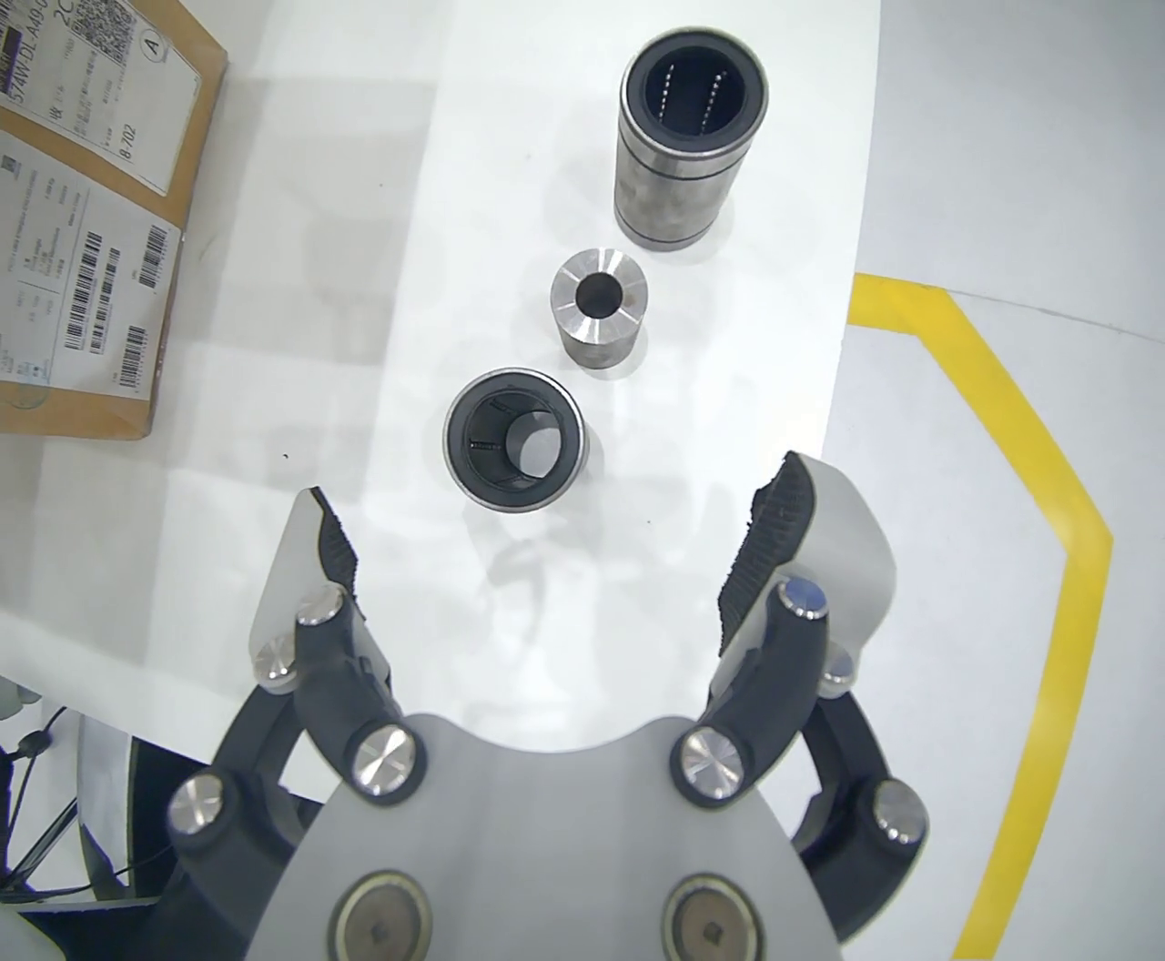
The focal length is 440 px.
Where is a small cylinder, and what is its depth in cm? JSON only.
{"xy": [599, 309], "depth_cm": 17.3}
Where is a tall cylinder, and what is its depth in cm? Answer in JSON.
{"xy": [685, 156], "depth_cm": 14.4}
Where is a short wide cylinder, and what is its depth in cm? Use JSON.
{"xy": [517, 440], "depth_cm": 21.8}
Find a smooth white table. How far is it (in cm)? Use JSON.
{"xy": [300, 381], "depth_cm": 23.4}
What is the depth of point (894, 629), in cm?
74.6
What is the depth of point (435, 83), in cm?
22.3
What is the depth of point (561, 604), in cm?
22.0
